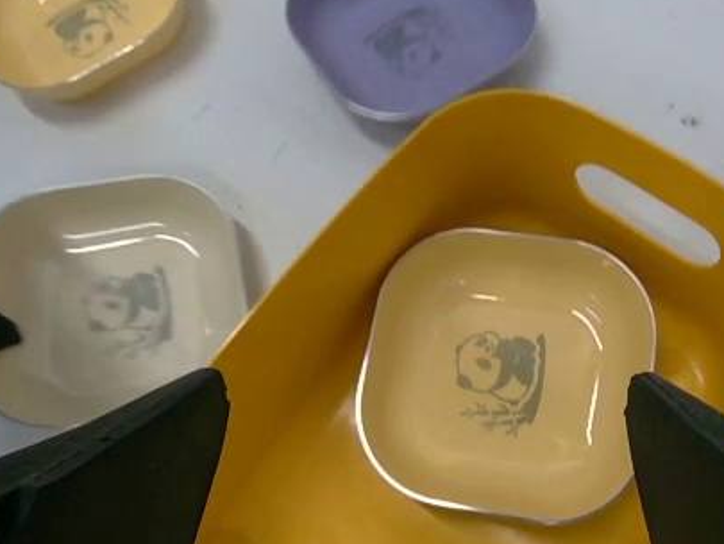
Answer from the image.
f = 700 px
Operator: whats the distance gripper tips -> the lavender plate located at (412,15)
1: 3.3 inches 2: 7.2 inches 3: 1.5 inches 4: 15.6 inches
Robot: 4
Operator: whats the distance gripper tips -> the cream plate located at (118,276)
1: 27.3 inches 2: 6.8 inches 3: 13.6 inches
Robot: 3
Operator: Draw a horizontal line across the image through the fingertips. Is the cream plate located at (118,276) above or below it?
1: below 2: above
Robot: 2
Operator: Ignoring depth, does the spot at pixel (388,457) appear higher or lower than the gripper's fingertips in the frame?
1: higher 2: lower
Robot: 2
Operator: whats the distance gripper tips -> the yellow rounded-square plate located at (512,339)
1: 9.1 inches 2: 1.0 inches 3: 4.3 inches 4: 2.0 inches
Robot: 1
